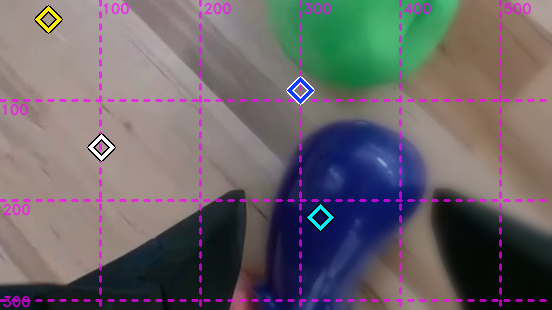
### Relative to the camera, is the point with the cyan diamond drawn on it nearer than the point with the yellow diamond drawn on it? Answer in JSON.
{"result": true}

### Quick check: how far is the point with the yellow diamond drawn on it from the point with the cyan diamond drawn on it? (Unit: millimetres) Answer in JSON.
{"result_mm": 133}

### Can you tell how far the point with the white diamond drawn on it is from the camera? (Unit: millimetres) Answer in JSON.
{"result_mm": 144}

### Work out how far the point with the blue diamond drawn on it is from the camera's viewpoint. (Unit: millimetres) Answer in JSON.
{"result_mm": 127}

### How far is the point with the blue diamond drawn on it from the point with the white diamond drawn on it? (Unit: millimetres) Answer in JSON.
{"result_mm": 76}

